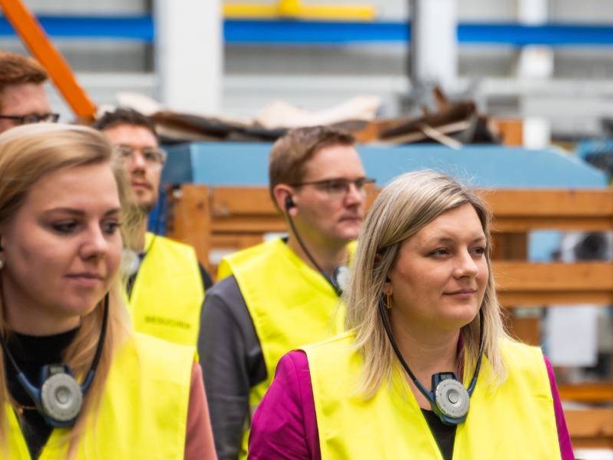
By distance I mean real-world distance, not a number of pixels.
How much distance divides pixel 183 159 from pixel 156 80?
21.9 feet

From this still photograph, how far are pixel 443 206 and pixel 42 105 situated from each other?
109 centimetres

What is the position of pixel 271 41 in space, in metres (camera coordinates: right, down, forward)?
(-0.41, -2.25, 21.37)

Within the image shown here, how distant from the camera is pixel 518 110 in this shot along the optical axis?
22.7 metres

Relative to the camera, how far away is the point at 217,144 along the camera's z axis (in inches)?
229

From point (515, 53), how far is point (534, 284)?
19.3 m

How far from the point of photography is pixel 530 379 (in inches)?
109

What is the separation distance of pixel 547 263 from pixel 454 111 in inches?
55.5

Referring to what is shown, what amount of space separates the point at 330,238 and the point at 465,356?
1161 millimetres

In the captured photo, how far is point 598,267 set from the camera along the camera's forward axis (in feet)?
17.1

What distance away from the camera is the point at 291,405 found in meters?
2.70

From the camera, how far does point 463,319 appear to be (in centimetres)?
271

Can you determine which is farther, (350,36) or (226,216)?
(350,36)

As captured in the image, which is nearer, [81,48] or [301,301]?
[301,301]

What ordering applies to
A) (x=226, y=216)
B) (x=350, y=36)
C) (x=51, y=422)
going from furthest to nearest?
(x=350, y=36)
(x=226, y=216)
(x=51, y=422)

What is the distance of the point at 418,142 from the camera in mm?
6358

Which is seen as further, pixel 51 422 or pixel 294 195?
pixel 294 195

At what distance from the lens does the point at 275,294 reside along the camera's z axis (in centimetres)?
387

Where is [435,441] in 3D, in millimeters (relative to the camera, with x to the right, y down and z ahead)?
(195, 319, 2662)

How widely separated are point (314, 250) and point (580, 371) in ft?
34.9

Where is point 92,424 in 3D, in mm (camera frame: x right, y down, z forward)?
(-261, 238, 2184)

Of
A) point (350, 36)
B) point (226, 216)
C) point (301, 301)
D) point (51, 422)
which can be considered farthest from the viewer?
point (350, 36)

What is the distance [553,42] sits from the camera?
2091 centimetres
